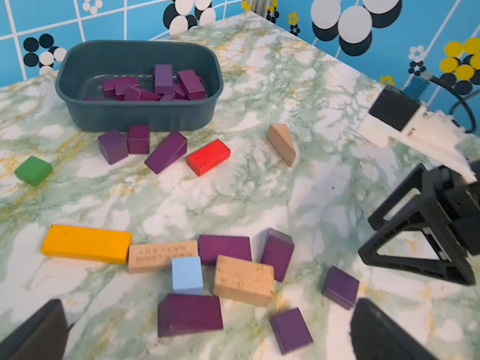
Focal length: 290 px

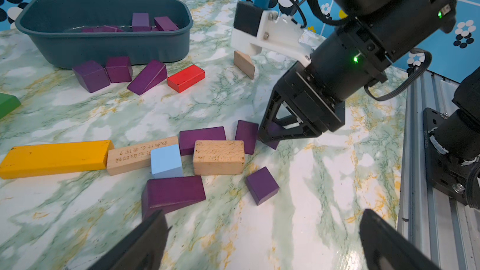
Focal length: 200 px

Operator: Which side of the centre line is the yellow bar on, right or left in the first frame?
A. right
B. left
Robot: B
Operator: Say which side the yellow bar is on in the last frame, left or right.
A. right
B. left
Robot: B
